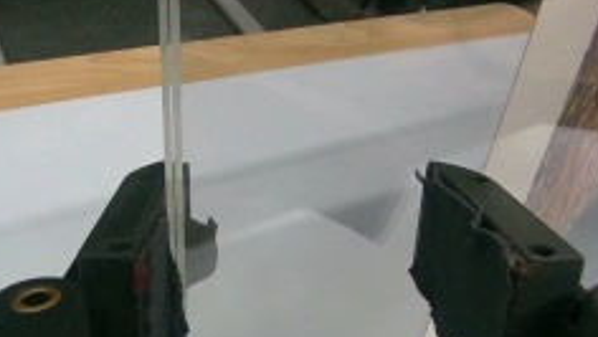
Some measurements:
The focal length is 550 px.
Tell me the distance from the camera to pixel 62,115. In inches, please. A rough figure will do. Don't use digits.
Twelve inches.

I'd like the distance from the camera to pixel 497,310. In inches, please. A rough figure will do. Don't use digits.
Three inches.

pixel 130,305 or pixel 82,171 nearer to camera
Pixel 130,305.

Guess how far pixel 8,236 is from the lens. In inches, please. A rough figure will do. Don't use digits.
Nine inches.

How far back from the lens is pixel 67,8? In inches, please. A rough figure will do. Don't use digits.
Sixty-five inches.

Straight-line distance, pixel 82,171 to pixel 62,115? In inches, please. A rough figure will do. Don't use digits.
Two inches.

